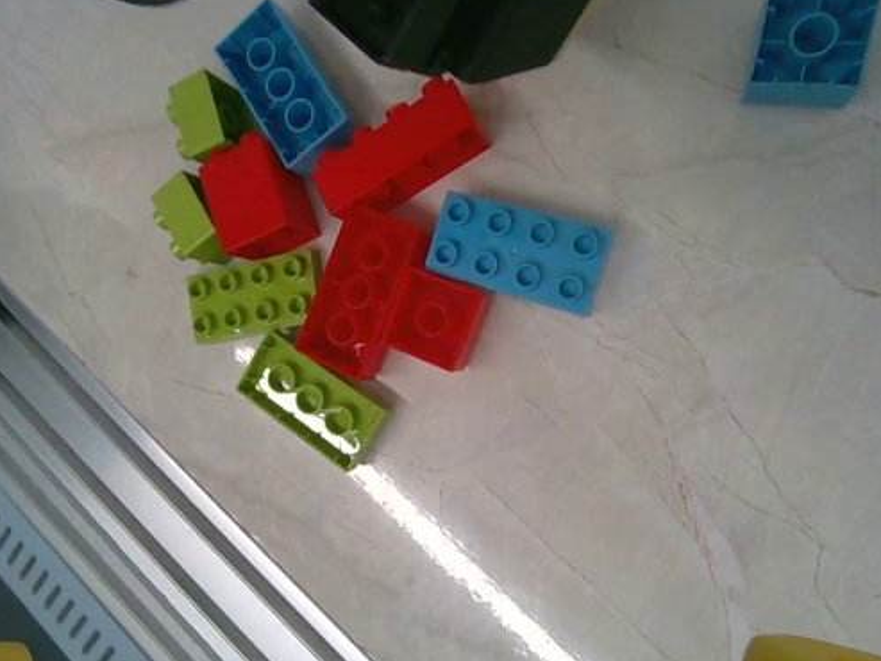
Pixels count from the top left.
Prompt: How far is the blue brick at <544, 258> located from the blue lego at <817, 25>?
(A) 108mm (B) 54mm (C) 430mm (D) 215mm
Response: (A) 108mm

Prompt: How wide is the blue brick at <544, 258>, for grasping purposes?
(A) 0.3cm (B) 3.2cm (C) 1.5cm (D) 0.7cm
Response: (B) 3.2cm

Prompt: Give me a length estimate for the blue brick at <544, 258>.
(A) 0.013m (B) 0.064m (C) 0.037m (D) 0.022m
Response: (B) 0.064m

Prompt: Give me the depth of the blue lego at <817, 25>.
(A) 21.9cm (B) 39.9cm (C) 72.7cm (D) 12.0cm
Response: (A) 21.9cm

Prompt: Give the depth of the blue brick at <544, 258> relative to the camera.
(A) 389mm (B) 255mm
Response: (B) 255mm

